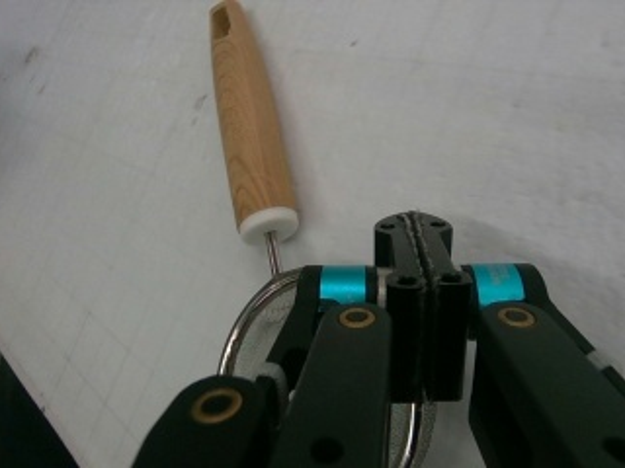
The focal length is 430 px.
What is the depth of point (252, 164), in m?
0.146
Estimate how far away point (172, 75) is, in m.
0.217
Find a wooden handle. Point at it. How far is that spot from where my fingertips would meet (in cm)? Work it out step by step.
Where the fingertips would meet: at (398, 258), depth ≈ 11.2 cm
Wooden handle: at (249, 121), depth ≈ 15.5 cm
Ahead = object depth - fingertip depth = 15.5 - 11.2 = 4.3 cm
Right of the fingertips ≈ -5.1 cm
Down from the fingertips ≈ -4.7 cm
Total distance = sqrt(ahead^2 + right^2 + down^2) = sqrt(4.3^2 + (-5.1)^2 + (-4.7)^2) = 8.2 cm
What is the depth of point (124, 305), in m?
0.188
